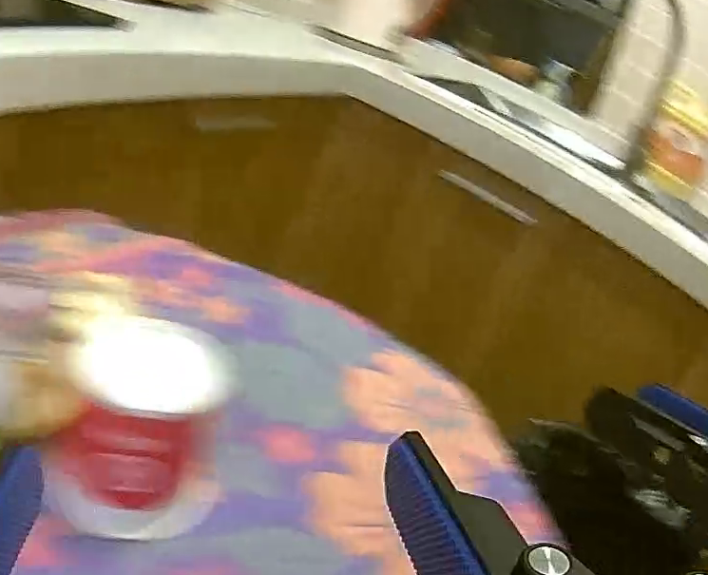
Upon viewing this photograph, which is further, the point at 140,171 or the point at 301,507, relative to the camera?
the point at 140,171

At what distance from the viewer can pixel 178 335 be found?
22.5 cm

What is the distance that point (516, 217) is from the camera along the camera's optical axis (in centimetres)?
81.0

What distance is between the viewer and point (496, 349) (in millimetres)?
883

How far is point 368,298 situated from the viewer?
0.967 meters

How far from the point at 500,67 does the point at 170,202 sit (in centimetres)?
97.6

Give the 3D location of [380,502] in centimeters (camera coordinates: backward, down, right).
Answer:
(-29.3, 11.1, 1.7)

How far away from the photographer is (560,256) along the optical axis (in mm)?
796

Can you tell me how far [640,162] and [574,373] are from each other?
48.6 centimetres

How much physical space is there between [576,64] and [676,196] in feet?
1.236

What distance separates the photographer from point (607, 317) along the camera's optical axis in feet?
2.574

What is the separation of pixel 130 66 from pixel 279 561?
1.458 ft

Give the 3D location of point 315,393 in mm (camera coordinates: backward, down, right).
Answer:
(-342, 63, -22)

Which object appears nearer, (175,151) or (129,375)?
(129,375)

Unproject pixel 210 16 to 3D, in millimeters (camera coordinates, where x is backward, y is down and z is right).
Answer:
(-830, -427, -207)

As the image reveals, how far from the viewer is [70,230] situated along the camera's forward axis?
383 mm

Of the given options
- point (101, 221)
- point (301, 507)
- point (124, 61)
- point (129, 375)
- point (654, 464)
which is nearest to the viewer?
point (654, 464)

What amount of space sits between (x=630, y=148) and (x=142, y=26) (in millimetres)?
909

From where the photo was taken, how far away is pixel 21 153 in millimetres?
442

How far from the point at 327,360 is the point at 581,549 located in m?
0.391

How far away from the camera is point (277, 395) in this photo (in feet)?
1.083

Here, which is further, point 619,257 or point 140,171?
point 619,257

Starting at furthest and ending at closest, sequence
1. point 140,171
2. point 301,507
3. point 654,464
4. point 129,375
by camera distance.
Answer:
point 140,171, point 301,507, point 129,375, point 654,464
